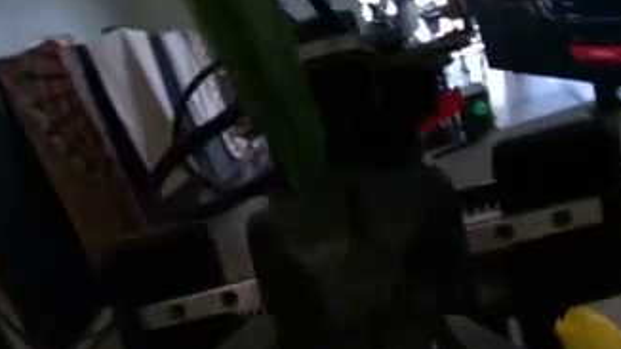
3D dist the point at <155, 14> to the point at <610, 94> (feet): 15.8
the point at <383, 197> distance to camera (feet): 0.7
point-to-point distance the point at <383, 197>–the point at <524, 27> (feet): 3.3
the point at <610, 94> depth estimate (feet): 4.4
viewer distance to the point at <500, 18> (feet): 4.0
distance between the point at <37, 245> and the point at <500, 18> (feet): 9.4
